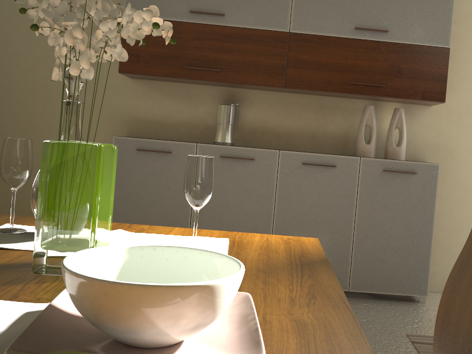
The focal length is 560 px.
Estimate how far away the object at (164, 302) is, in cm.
73.9
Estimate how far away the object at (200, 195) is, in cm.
133.7
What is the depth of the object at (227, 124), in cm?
407.6
